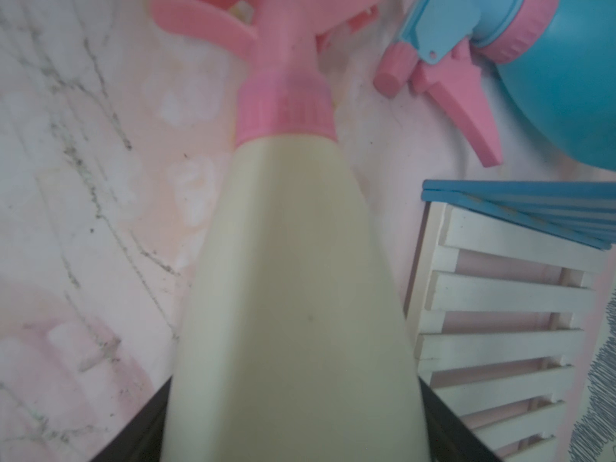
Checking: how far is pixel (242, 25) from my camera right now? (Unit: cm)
7.9cm
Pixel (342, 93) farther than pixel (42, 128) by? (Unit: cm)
4.7cm
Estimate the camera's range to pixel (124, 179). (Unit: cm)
8.3cm
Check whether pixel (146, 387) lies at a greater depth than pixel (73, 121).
yes
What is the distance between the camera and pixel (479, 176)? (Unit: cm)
17.4cm
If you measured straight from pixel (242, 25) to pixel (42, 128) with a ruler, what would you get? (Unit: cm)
6.7cm
